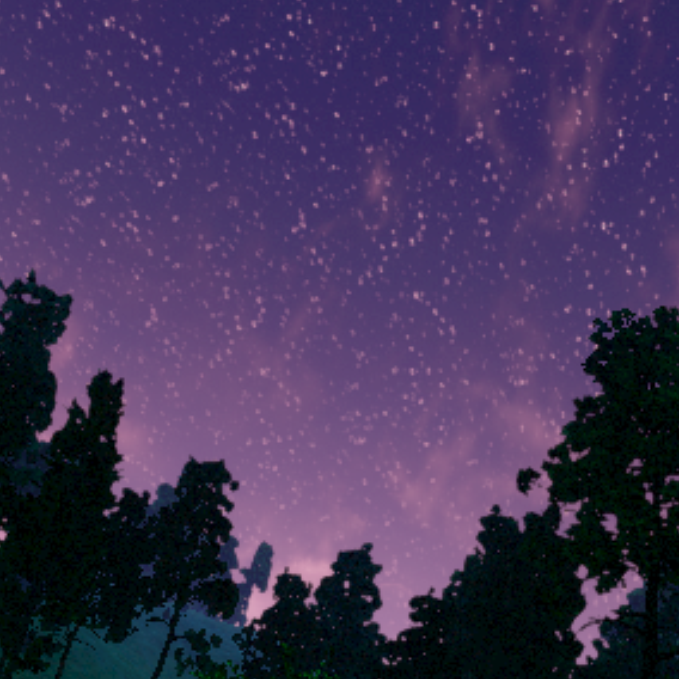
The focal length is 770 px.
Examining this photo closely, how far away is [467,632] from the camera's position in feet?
253

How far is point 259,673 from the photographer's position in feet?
214

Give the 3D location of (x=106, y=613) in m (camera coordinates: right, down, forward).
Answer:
(-19.68, 23.15, 60.08)

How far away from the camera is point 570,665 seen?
227 ft

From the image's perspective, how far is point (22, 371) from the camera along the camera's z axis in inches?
2632

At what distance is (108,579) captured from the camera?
207 ft

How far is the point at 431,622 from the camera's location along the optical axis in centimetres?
6459

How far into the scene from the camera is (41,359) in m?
70.2

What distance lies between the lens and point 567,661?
69.3m

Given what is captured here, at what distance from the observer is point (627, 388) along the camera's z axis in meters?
71.8
